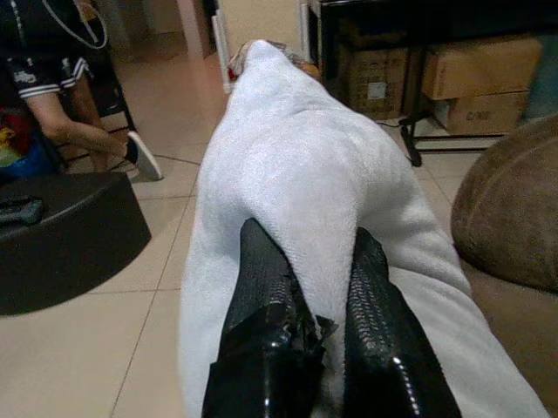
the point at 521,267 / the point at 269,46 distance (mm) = 571
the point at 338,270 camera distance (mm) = 62
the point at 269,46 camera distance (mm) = 207
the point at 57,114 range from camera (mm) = 1299
